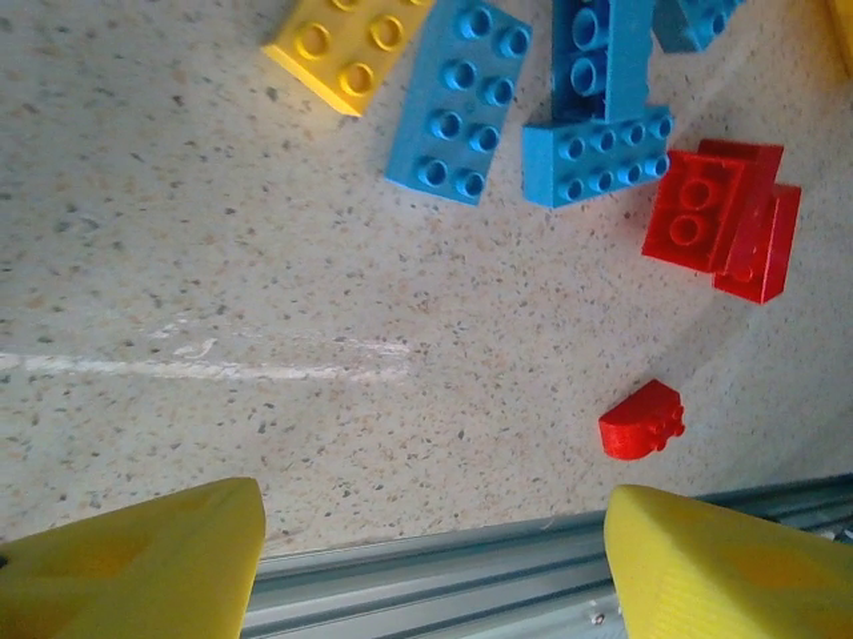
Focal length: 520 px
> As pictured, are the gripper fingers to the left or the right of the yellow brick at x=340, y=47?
right
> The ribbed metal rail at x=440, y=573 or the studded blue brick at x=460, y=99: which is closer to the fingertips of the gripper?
studded blue brick
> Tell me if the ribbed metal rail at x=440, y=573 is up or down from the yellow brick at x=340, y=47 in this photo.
down
